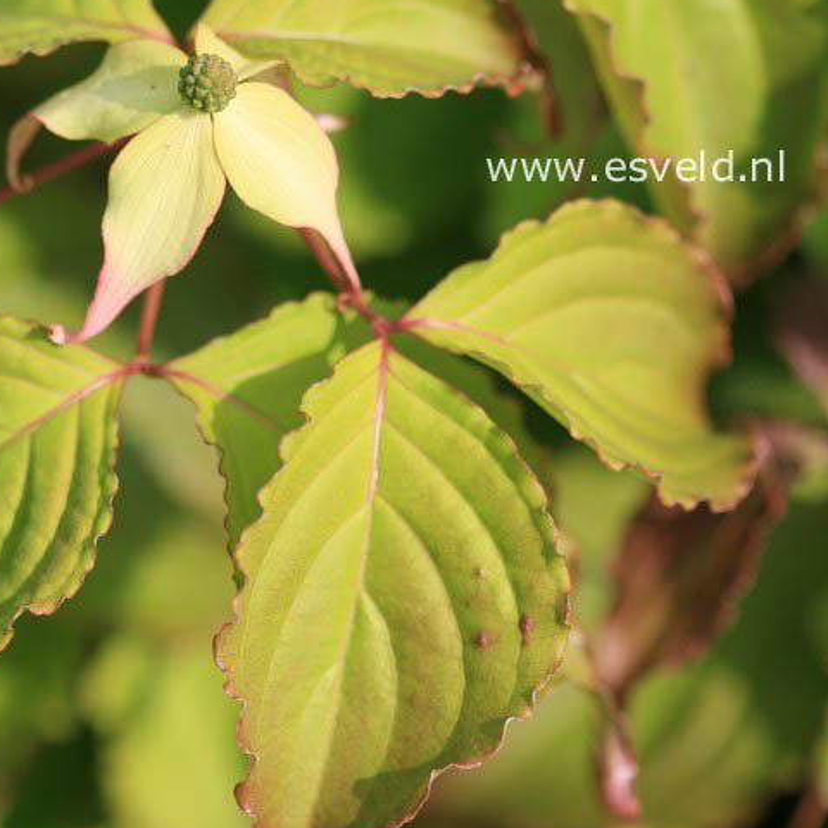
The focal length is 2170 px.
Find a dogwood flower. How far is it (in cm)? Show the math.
Pixel: (188, 159)
Endpoints: (9, 168), (332, 152)
Apparent size = sqrt((332 - 9)**2 + (168 - 152)**2) = 323 px
True size ~ 4.0 cm
Distance from the camera = focal length * true size / apparent size = 2170 * 4.0 / 323 = 26.9 cm
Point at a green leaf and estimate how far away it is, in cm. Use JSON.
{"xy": [380, 621], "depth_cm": 27.8}
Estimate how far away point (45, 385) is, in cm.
29.1
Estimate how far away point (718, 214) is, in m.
0.327
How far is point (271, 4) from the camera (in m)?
0.296
